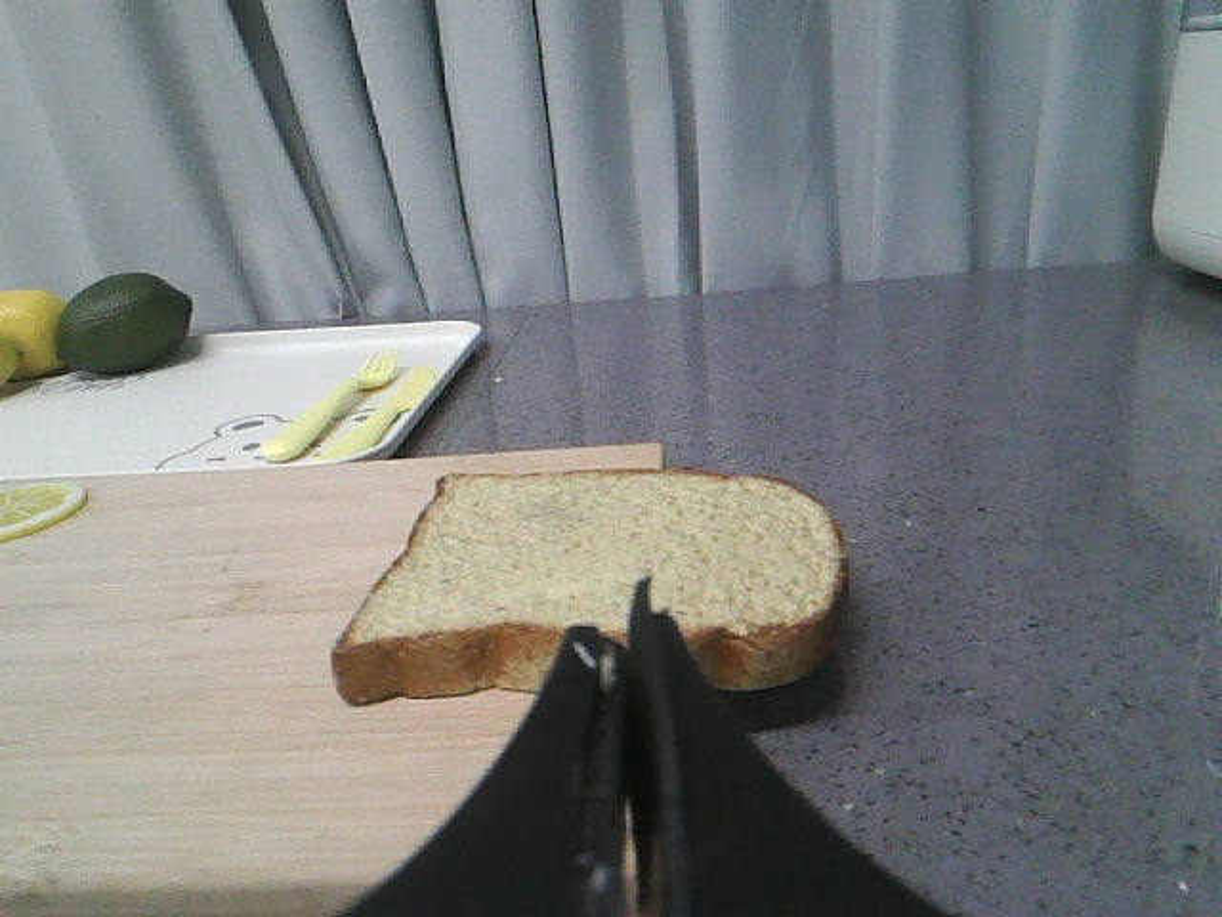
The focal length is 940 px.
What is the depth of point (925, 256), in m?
0.739
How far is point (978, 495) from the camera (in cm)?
38.2
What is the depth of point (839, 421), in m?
0.474
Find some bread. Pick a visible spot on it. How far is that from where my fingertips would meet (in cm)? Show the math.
Where the fingertips would meet: pixel (629, 694), depth ≈ 11.7 cm
Bread: pixel (510, 558), depth ≈ 29.1 cm
Ahead = object depth − fingertip depth = 29.1 − 11.7 = 17.4 cm
Right of the fingertips ≈ -3.2 cm
Down from the fingertips ≈ 0.6 cm
Straight-line distance = √(ahead² + right² + down²) = √(17.4² + (-3.2)² + 0.6²) = 17.7 cm
